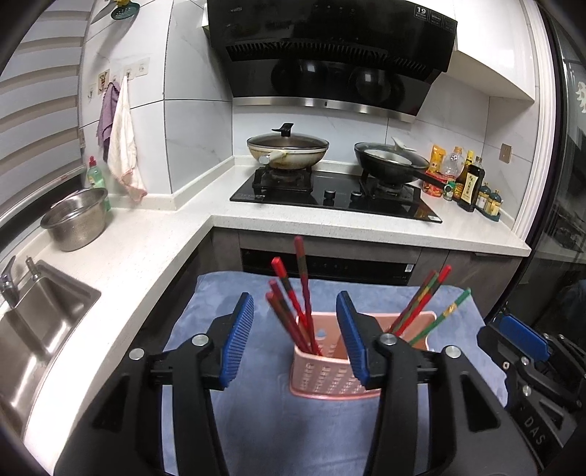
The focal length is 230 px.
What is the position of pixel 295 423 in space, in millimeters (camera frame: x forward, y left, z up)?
(245, -3, -268)

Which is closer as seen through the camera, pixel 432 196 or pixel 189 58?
pixel 189 58

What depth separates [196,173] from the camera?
77.5cm

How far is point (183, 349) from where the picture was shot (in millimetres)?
69

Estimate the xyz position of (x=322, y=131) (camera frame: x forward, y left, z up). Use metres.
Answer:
(1.025, -0.145, 0.528)

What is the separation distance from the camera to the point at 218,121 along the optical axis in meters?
0.87

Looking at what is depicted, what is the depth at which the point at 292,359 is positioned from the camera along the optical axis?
0.34 m

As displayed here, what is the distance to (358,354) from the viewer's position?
73 millimetres

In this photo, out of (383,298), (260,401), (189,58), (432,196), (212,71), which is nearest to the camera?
(260,401)

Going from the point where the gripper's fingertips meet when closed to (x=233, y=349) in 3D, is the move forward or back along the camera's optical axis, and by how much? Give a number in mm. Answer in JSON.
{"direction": "back", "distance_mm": 51}

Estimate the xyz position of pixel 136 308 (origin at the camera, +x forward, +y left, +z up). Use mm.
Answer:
(321, 286, -129)

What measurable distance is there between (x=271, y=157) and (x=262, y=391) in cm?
52.6

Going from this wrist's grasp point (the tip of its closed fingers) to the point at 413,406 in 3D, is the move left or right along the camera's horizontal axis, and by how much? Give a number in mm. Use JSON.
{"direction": "right", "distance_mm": 33}

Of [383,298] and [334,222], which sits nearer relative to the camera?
[383,298]

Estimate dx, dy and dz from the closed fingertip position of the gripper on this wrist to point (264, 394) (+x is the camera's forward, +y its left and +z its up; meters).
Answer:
(0.153, 0.044, -0.206)

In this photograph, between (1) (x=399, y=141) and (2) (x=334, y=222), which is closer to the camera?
(2) (x=334, y=222)

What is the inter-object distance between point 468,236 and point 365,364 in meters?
0.82

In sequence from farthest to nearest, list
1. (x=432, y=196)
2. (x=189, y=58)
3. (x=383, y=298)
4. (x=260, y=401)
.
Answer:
(x=432, y=196), (x=189, y=58), (x=383, y=298), (x=260, y=401)

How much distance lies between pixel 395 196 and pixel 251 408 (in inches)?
33.18

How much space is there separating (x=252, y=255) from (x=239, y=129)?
2.355 ft

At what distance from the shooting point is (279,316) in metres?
0.19

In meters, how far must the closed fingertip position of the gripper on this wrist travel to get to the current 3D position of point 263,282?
0.38

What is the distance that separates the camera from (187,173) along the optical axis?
704 millimetres

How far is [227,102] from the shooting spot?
3.026ft

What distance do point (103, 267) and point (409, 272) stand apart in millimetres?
918

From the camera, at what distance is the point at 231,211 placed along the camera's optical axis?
667 millimetres

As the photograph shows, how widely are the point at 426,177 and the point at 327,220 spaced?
1.165ft
